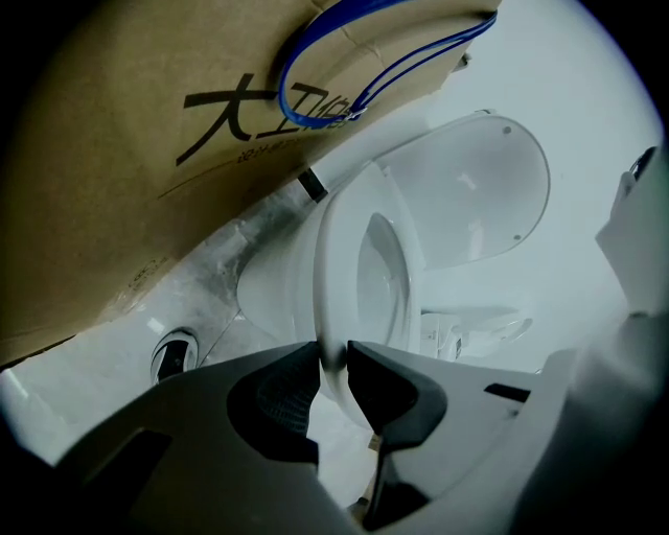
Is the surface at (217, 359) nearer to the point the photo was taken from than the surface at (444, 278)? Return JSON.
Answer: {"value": true}
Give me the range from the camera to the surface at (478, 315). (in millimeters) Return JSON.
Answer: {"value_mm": 801}
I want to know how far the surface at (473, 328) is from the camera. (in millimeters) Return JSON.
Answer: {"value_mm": 726}
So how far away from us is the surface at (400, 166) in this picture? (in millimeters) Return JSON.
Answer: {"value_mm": 312}
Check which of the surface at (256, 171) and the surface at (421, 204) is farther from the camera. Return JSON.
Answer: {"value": "surface at (421, 204)"}
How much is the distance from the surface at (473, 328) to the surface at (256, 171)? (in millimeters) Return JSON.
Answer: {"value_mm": 1204}
